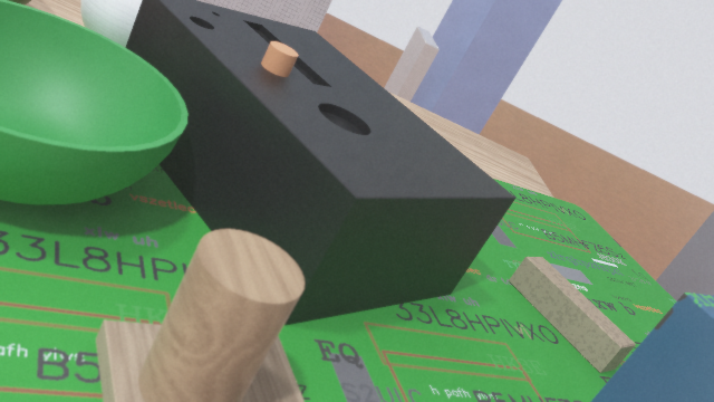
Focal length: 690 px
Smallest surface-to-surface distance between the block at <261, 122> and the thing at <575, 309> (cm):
6.7
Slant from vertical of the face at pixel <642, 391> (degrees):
0
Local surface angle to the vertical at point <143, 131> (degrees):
30
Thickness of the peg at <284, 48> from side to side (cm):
1.5
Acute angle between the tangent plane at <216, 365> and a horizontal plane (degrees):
90
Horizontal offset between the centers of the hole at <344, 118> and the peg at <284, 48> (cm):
4.6
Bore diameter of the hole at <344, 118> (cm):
2.9
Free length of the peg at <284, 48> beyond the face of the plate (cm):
1.2
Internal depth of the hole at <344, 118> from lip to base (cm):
0.5
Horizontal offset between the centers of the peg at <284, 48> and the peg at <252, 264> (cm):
16.8
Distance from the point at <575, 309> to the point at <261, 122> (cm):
22.2
